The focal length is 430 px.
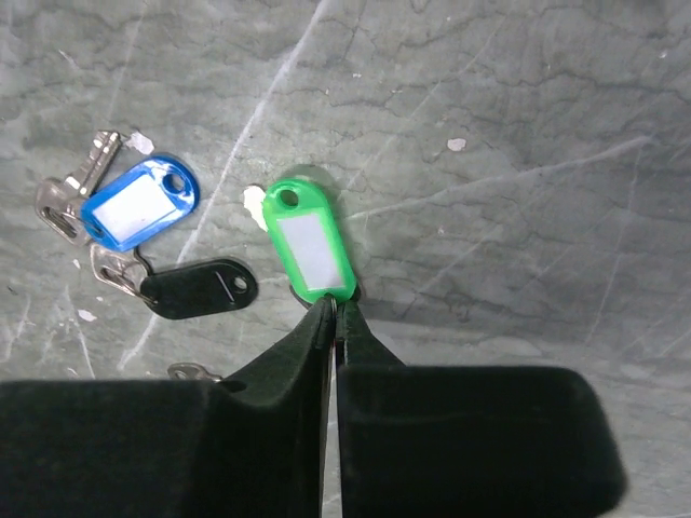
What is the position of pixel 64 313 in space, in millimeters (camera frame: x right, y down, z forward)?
(-130, 26, 188)

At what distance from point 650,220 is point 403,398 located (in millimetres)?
111

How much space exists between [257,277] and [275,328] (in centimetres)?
2.4

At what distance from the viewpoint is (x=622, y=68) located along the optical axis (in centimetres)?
9.9

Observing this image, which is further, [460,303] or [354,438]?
[460,303]

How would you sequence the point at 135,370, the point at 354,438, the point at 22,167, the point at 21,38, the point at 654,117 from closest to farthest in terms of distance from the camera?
the point at 354,438 → the point at 654,117 → the point at 21,38 → the point at 22,167 → the point at 135,370

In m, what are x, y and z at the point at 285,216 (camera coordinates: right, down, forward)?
(-0.021, -0.012, 0.131)

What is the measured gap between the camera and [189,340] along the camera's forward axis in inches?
7.11

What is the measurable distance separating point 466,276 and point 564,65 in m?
0.07

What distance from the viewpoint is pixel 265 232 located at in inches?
5.64

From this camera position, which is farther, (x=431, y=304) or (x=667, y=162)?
(x=431, y=304)

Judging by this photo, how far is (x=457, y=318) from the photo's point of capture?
5.76 inches

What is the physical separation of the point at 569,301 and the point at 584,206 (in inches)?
1.30

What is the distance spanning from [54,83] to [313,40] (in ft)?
0.28

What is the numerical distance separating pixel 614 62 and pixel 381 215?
0.07 m

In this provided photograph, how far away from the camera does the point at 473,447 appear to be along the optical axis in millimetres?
37

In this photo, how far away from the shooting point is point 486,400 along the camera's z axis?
40 mm

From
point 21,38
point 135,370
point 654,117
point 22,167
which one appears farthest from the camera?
point 135,370

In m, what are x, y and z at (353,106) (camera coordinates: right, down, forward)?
(0.000, -0.041, 0.116)

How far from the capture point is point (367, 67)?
0.11m

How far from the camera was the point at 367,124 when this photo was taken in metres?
0.12

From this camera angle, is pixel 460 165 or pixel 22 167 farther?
pixel 22 167

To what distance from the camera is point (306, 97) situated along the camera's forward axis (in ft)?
0.38
